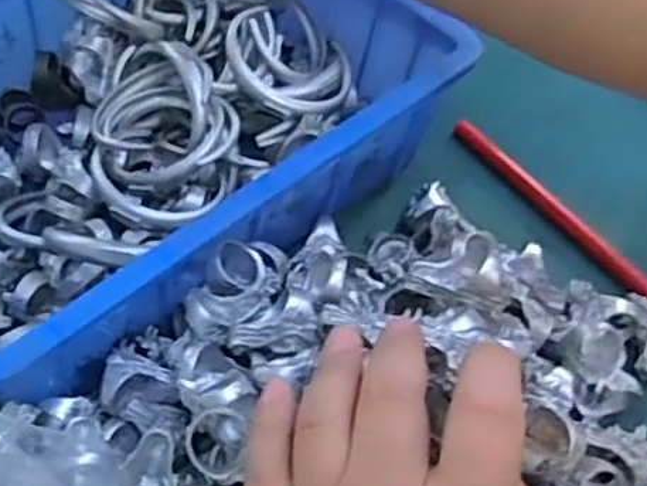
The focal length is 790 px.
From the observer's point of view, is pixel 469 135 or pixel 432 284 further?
pixel 469 135

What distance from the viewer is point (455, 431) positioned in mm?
230

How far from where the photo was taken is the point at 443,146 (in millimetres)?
490

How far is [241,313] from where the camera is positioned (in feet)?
1.122

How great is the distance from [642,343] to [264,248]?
192 millimetres

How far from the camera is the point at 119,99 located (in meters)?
0.418

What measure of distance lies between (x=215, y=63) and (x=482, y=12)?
0.171m

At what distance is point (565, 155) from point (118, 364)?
0.305 metres

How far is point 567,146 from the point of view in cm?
50.5

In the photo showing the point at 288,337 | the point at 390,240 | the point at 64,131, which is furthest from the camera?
the point at 64,131

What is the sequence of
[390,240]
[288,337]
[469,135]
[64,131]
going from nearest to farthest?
[288,337]
[390,240]
[64,131]
[469,135]

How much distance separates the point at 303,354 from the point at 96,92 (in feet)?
0.679

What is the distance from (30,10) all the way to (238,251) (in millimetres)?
189

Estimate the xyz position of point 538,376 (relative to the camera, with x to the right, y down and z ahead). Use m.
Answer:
(0.089, 0.057, 0.354)

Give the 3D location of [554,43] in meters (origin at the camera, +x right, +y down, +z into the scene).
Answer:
(0.086, -0.076, 0.331)

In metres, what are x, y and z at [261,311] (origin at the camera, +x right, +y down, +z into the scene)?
(-0.028, 0.029, 0.338)

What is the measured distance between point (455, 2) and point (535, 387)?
0.162m

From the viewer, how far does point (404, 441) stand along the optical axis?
23.5 cm

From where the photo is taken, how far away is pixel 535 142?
50.4 cm

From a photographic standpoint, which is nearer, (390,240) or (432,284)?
(432,284)

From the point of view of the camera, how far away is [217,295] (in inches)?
13.70

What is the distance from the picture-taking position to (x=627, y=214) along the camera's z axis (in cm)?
48.3

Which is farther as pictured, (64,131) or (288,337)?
(64,131)
